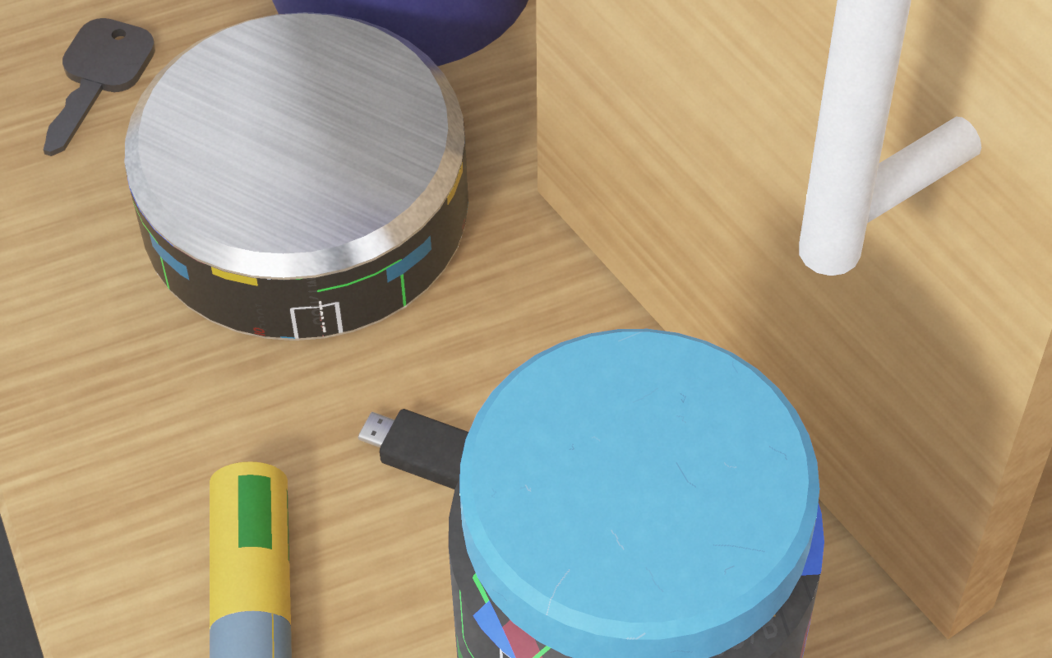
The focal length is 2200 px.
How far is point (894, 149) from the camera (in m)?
0.41
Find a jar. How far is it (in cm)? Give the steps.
Position in the image: (635, 507)
Opposite edges: (454, 493), (818, 493)
Apparent size = 818 - 454 = 364 px
True size ≈ 6.0 cm
Distance = focal length * true size / apparent size = 2200 * 6.0 / 364 = 36.3 cm
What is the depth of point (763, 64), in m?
0.44
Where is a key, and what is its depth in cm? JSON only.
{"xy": [98, 72], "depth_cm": 59.9}
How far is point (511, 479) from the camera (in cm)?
36.4
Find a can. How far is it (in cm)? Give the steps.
Position in the image: (298, 175)
Opposite edges: (130, 188), (466, 164)
Apparent size = sqrt((466 - 130)^2 + (188 - 164)^2) = 337 px
True size ≈ 8.3 cm
Distance = focal length * true size / apparent size = 2200 * 8.3 / 337 = 54.2 cm
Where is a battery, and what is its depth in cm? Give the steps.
Position in the image: (249, 563)
Opposite edges: (209, 559), (288, 559)
Apparent size = 288 - 209 = 79 px
True size ≈ 1.8 cm
Distance = focal length * true size / apparent size = 2200 * 1.8 / 79 = 50.1 cm
